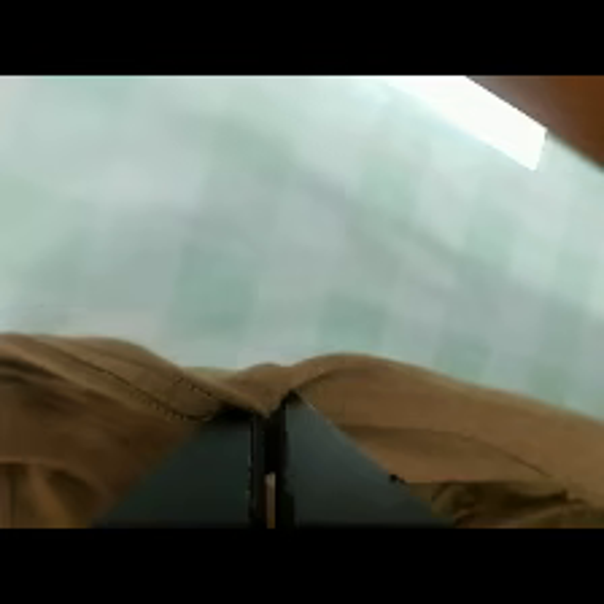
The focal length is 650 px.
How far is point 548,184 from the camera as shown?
385mm

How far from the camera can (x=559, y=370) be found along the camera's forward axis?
1.313 feet

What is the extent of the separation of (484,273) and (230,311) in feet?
0.51

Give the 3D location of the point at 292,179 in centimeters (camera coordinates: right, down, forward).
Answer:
(0.5, -6.2, 30.2)

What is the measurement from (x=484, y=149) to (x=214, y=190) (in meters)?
0.17

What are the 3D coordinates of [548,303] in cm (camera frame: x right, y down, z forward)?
(16.2, -0.6, 39.2)

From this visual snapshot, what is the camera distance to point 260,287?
298mm

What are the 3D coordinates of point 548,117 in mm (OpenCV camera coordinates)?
(157, -115, 380)

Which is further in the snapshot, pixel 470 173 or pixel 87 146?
pixel 470 173

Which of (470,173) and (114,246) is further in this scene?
(470,173)

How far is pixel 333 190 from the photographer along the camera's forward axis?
0.31 m

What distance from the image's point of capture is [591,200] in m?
0.41

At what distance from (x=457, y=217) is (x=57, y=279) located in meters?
0.21

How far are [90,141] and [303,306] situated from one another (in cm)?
12.0

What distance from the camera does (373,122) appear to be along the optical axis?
1.060 feet

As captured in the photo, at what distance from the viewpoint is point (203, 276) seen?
0.28 m

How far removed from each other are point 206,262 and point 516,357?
0.20m

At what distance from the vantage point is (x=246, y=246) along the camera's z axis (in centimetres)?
29.3

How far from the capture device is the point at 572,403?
40.8 centimetres

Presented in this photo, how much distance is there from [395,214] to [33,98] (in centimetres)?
17.8
